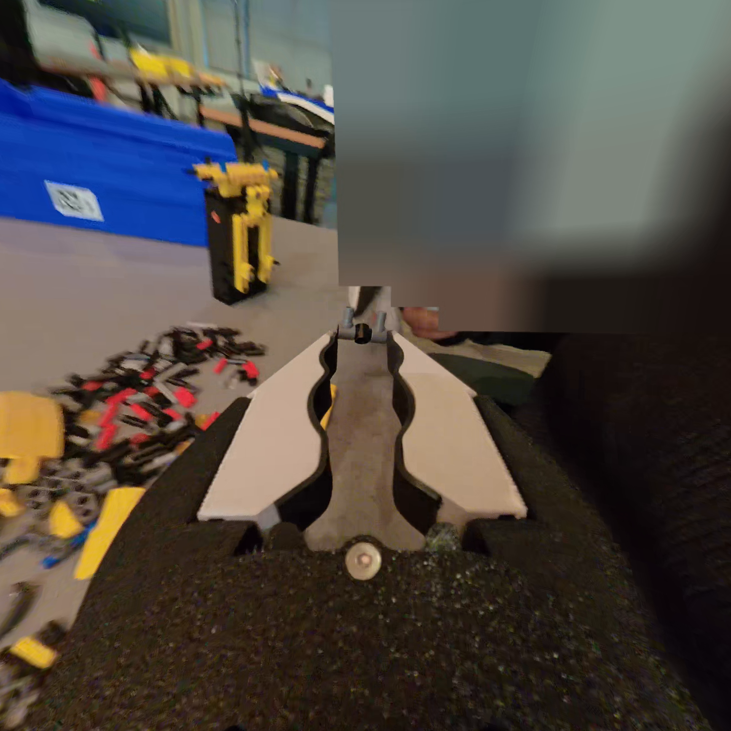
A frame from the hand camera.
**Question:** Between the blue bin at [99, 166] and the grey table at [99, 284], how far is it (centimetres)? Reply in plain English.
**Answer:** Straight-line distance, the grey table at [99, 284] to the blue bin at [99, 166]: 13.7 centimetres.

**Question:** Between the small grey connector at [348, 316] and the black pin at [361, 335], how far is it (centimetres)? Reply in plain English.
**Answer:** Straight-line distance, the black pin at [361, 335] to the small grey connector at [348, 316]: 1.1 centimetres.

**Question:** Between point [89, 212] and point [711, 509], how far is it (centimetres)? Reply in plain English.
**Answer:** Straight-line distance, point [711, 509] to point [89, 212]: 55.7 centimetres.

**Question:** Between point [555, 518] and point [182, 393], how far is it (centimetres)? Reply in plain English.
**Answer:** Straight-line distance, point [182, 393] to point [555, 518]: 22.6 centimetres.

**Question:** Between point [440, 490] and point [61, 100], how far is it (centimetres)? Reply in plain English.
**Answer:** Straight-line distance, point [61, 100] to point [440, 490]: 68.4 centimetres.

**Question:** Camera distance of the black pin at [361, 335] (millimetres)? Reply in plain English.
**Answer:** The black pin at [361, 335] is at a depth of 147 millimetres.

